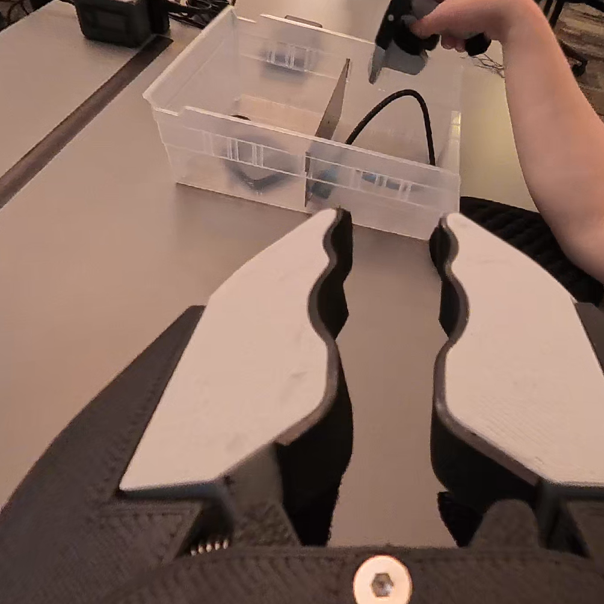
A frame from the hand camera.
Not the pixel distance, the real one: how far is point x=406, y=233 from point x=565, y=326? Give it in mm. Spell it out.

four hundred eleven millimetres

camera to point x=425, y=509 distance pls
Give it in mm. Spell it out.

three hundred thirty-nine millimetres

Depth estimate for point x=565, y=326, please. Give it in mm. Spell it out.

eighty-one millimetres

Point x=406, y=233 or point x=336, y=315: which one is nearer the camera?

point x=336, y=315

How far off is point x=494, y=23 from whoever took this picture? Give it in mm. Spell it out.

four hundred twenty-three millimetres

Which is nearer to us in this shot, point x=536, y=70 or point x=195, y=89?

point x=536, y=70

